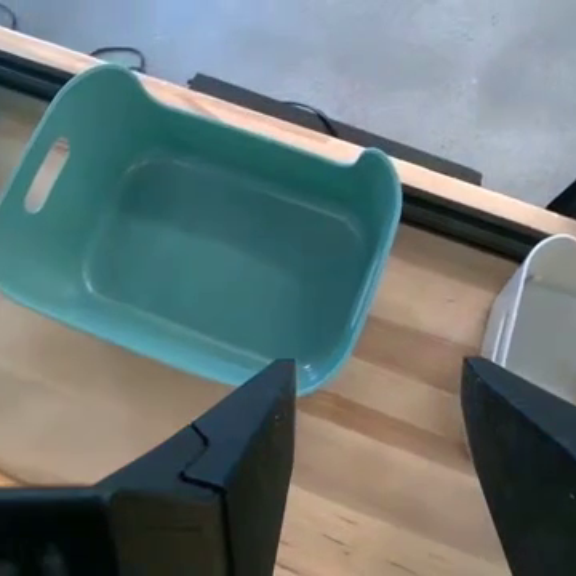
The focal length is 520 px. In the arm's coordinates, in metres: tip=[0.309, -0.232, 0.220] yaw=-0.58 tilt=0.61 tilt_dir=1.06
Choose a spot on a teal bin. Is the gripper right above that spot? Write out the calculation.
Teal bin: pixel (196, 248)
Spot straight below the gripper: (372, 406)
Offset right in the picture: about -0.118 m
Offset up in the picture: about 0.106 m
Picture right, in the arm's axes = (cos(yaw), sin(yaw)) = (cos(-0.58), sin(-0.58)) = (0.836, -0.548)
Picture up, in the arm's axes = (-sin(yaw), cos(yaw)) = (0.548, 0.836)
Move = offset right * picture right + offset up * picture up = -0.118 * (0.836, -0.548) + 0.106 * (0.548, 0.836) = (-0.041, 0.153) m
New position = tip + move = (0.309, -0.232) + (-0.041, 0.153) = (0.268, -0.079) m
Length of the move = sqrt((-0.041)^2 + 0.153^2) = 0.158 m
Lined up (within 0.02 m)? 0.158 >= 0.02, so no
